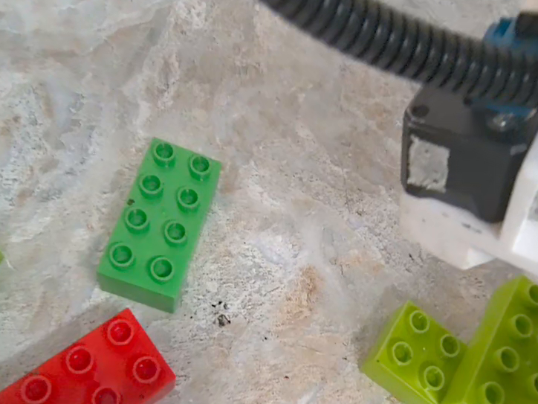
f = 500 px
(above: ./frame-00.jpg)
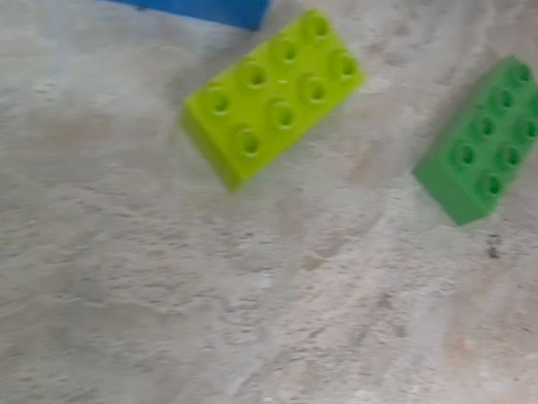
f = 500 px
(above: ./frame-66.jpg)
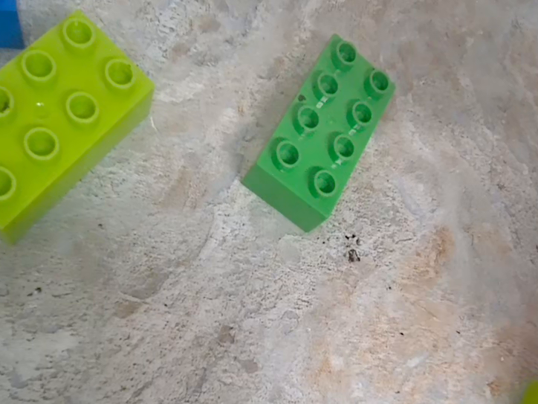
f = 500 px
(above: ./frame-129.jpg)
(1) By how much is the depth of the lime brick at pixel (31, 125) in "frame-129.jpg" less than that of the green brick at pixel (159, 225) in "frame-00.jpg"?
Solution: 59 mm
